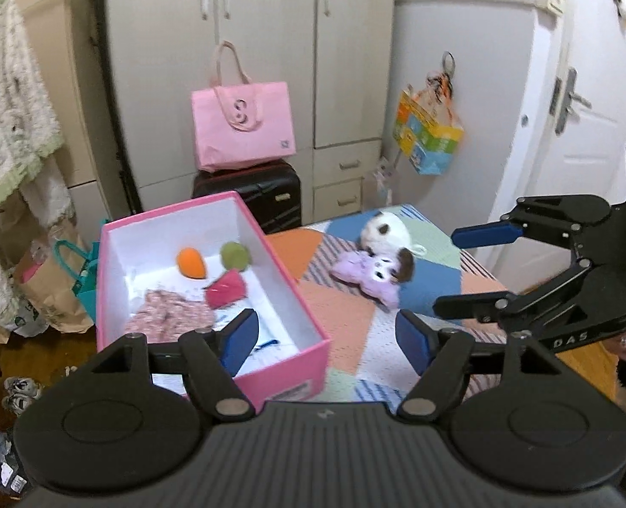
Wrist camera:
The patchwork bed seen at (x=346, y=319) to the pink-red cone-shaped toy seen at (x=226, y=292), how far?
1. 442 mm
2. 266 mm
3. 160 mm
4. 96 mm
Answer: 3
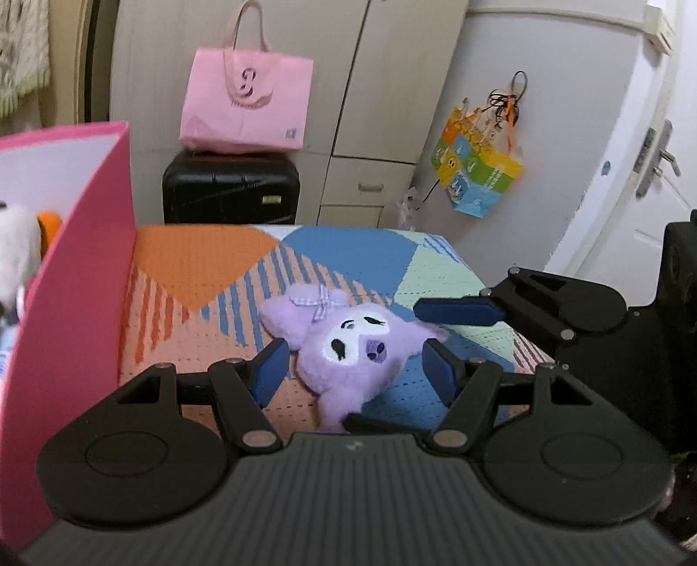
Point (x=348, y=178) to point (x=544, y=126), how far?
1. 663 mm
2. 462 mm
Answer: 1
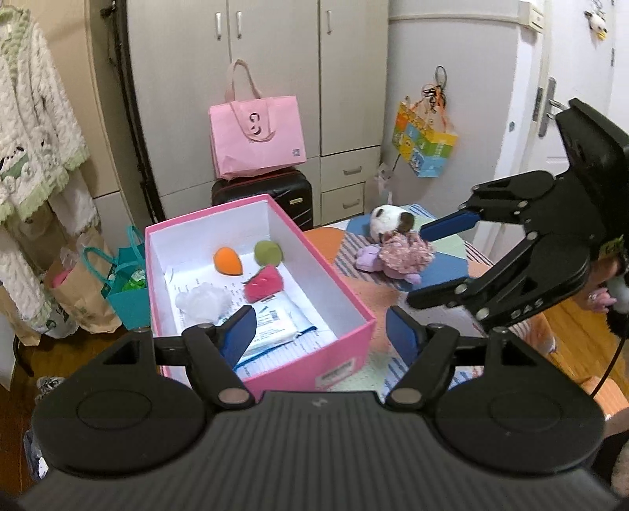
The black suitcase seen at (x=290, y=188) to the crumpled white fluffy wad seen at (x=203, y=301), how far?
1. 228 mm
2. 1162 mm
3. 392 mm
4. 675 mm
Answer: 4
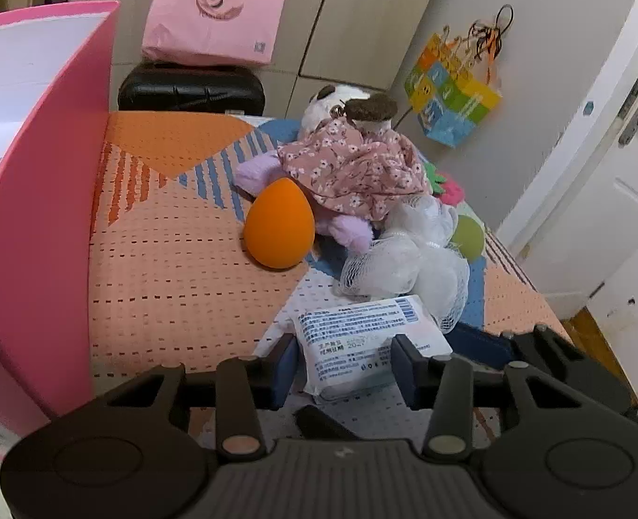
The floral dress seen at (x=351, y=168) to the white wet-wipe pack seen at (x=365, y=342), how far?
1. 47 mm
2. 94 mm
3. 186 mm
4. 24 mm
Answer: 2
